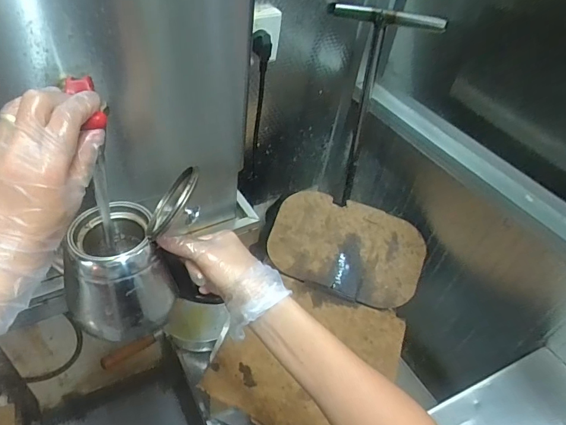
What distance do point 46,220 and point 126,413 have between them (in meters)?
1.239

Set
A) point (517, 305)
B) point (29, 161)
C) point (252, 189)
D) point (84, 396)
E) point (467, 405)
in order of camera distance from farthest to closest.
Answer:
1. point (84, 396)
2. point (252, 189)
3. point (517, 305)
4. point (467, 405)
5. point (29, 161)

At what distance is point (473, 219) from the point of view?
2.653 ft

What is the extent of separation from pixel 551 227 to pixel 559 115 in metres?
0.188

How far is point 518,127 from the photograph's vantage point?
0.833 metres

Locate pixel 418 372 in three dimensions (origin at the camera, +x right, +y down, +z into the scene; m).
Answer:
(0.314, 0.381, 1.034)

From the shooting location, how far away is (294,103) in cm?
95.0

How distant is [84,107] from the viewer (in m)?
0.260

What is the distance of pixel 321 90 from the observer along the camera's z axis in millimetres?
974

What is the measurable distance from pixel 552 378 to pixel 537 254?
7.99 inches

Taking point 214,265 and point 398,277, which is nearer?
point 214,265

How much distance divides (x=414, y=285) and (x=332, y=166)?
377 millimetres

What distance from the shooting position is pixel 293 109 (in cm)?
96.0

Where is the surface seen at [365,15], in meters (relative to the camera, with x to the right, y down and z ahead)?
(0.143, -0.355, 0.795)

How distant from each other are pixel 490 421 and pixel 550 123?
19.17 inches

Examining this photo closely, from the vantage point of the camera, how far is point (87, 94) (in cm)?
27.3

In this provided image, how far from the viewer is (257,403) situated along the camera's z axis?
2.296ft

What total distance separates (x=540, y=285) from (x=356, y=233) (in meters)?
0.324

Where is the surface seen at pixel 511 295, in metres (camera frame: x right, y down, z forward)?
(0.397, 0.149, 0.800)

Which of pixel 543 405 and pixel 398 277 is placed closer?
pixel 543 405

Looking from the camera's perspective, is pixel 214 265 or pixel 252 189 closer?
pixel 214 265

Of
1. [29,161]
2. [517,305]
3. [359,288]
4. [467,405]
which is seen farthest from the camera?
[359,288]

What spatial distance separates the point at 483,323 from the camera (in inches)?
34.66
